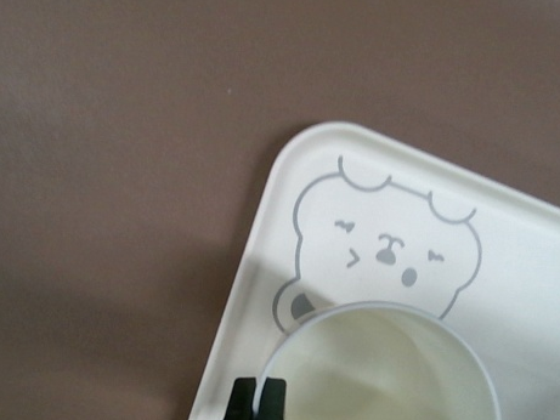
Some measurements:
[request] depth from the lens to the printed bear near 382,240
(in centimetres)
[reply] 22.8
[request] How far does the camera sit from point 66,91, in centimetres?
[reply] 20.6
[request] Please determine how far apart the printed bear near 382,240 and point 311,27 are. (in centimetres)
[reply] 10.6
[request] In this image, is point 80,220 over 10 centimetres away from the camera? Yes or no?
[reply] Yes.
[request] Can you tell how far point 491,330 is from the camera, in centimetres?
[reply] 24.1
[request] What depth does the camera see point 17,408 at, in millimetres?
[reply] 202
